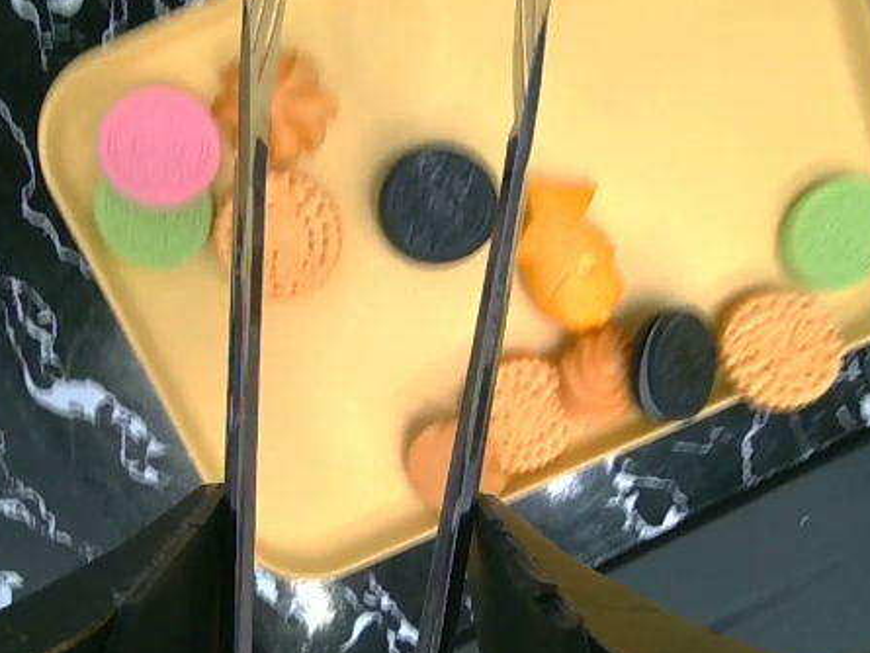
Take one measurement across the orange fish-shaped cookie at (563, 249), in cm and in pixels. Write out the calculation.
Physical size ≈ 6.2 cm
Edges: (548, 177), (582, 332)
Apparent size = √((582 - 548)² + (332 - 177)²) = 159 px
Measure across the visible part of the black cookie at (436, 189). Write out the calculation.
Physical size ≈ 4.5 cm
Edges: (436, 143), (436, 264)
Apparent size = 264 - 143 = 121 px
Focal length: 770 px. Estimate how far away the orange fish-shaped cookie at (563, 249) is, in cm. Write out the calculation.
Distance = focal length × physical size / apparent size = 770 × 6.2 / 159 = 30.0 cm
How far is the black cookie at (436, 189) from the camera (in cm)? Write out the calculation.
Distance = focal length × physical size / apparent size = 770 × 4.5 / 121 = 28.6 cm
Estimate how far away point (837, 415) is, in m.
0.336
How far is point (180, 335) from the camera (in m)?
0.304
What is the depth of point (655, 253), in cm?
31.0
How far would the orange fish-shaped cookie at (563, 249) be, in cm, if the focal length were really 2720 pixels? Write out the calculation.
Distance = focal length × physical size / apparent size = 2720 × 6.2 / 159 = 106.1 cm
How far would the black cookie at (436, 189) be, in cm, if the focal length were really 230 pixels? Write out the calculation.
Distance = focal length × physical size / apparent size = 230 × 4.5 / 121 = 8.6 cm
